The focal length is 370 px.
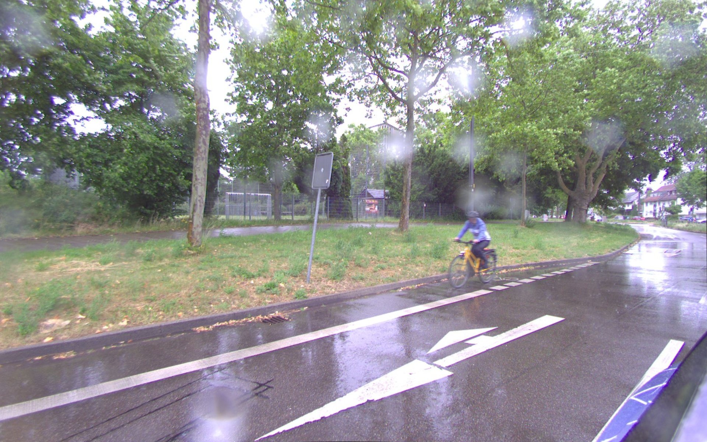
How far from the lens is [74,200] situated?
41.1 ft

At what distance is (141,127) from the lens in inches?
568

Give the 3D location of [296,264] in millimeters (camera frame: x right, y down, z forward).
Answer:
(-1103, 966, 7666)

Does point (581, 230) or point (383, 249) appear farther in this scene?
point (581, 230)

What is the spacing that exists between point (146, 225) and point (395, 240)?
32.1 ft

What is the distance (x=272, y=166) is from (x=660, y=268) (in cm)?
1632

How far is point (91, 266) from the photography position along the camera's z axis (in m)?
6.62

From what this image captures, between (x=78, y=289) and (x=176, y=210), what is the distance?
6194 centimetres

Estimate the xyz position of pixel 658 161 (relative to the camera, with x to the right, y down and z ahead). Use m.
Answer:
(27.37, -4.74, 32.26)

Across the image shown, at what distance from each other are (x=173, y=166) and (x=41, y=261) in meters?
9.01

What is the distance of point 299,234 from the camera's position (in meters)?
12.1

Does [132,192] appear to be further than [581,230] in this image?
No

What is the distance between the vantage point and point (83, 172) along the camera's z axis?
44.6ft

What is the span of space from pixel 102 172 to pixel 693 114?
31.5 m

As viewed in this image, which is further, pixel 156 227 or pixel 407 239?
pixel 156 227

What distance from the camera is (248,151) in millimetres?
19434

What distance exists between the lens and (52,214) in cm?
1199

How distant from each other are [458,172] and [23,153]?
1106 inches

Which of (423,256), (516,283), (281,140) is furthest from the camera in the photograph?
(281,140)

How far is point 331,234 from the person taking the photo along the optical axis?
12731mm

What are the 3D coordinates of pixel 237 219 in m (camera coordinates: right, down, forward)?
(-6.24, 0.16, 20.48)

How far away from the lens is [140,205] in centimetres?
1511

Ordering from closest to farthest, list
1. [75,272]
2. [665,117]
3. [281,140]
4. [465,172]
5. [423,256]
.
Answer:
1. [75,272]
2. [423,256]
3. [281,140]
4. [665,117]
5. [465,172]
